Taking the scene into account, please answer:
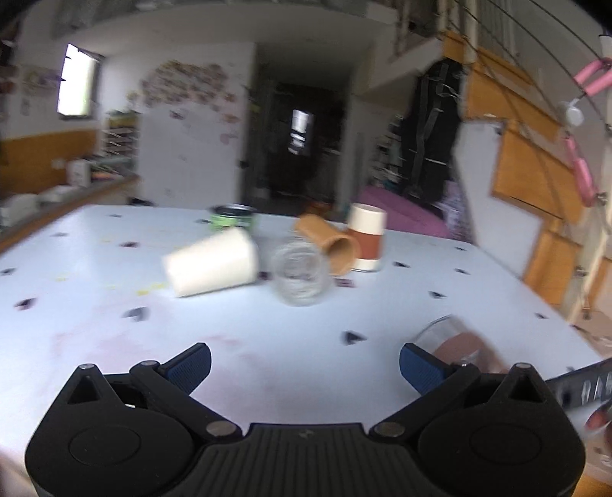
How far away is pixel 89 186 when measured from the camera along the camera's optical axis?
1.831 metres

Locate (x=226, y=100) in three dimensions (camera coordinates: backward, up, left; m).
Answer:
(-2.307, 1.739, 0.769)

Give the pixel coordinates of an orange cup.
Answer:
[331, 244]

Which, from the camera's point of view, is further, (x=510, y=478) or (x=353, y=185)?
(x=353, y=185)

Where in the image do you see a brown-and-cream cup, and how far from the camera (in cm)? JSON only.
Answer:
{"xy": [367, 238], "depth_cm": 46.8}

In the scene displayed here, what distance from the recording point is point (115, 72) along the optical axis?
194.7 centimetres

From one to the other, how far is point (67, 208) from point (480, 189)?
2.236 m

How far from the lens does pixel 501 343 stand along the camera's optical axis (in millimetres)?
335

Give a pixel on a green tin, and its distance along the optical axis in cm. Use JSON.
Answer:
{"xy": [233, 215], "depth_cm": 41.0}

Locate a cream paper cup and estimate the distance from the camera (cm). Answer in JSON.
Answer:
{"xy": [212, 264], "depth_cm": 33.1}

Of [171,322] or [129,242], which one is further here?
[129,242]

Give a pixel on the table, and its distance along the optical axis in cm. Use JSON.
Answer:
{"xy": [268, 336], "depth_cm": 30.2}

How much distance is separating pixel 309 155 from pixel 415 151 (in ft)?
11.567

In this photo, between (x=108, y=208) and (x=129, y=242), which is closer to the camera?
(x=129, y=242)

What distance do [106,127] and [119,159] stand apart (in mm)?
428

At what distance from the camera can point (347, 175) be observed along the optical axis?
2.733 m

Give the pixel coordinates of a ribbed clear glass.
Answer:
[300,275]

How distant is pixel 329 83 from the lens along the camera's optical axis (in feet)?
11.108

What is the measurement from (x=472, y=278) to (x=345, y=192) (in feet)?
7.950

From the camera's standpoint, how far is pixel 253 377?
24.5cm

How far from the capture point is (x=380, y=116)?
2.289m

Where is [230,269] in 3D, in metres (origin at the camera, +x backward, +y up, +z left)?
(-0.344, 0.012, 0.092)

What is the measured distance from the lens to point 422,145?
3.400 ft
